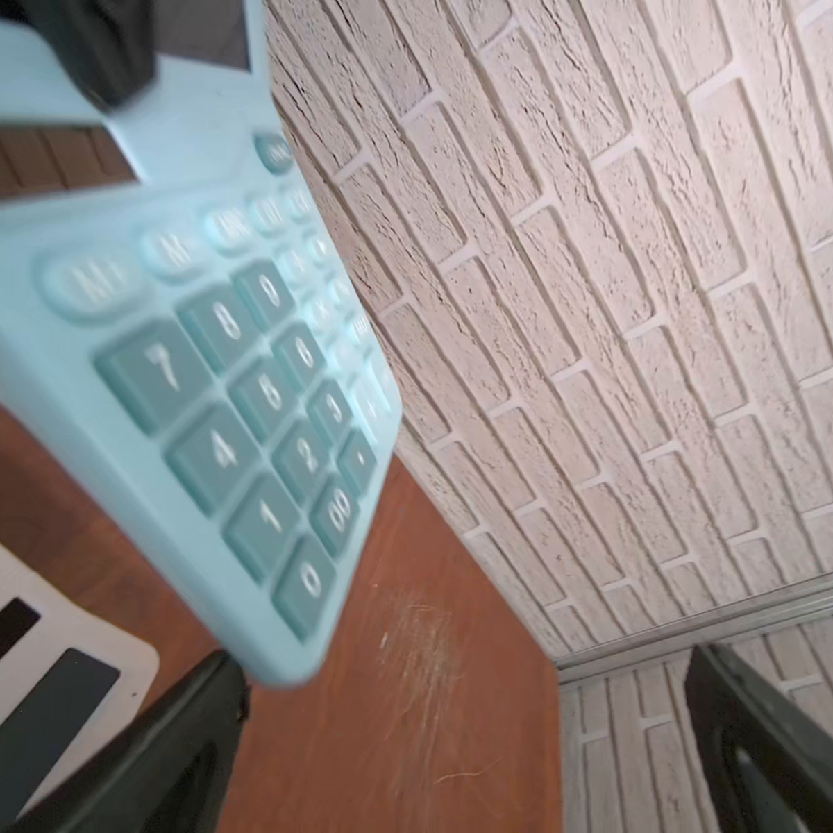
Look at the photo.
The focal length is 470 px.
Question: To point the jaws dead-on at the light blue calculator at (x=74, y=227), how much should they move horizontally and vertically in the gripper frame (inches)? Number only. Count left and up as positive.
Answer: 2.8, 3.1

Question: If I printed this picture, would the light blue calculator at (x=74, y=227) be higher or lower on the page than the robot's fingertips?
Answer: higher

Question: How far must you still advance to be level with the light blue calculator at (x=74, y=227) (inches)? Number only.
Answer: 1.0

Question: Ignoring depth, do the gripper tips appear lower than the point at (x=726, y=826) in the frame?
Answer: no

